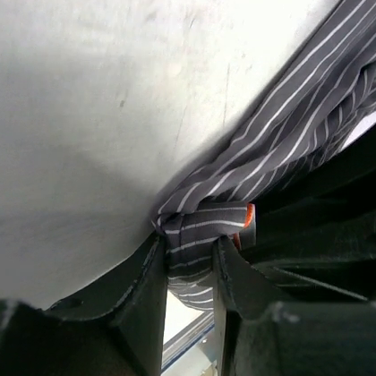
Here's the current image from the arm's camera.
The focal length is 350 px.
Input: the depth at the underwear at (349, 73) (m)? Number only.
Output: 0.150
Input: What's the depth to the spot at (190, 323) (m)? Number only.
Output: 0.336
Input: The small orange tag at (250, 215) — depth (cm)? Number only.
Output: 14.1
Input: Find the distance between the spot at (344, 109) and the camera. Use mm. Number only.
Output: 150
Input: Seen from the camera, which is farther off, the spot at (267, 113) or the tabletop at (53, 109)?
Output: spot at (267, 113)
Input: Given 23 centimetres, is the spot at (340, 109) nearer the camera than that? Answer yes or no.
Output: yes
